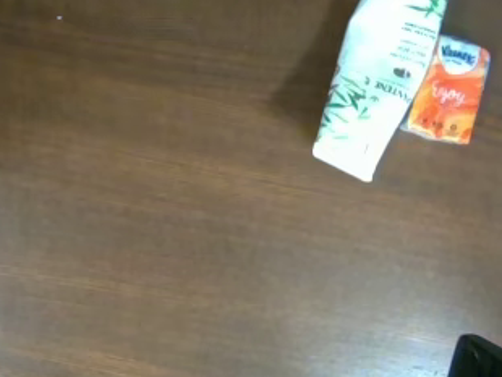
1. If the two vertical halves of the frame changed places, would the tube be found to the right of the centre line?
no
2. Swinging the camera left or right would put the tube closer to the centre of view. Which is it?
right
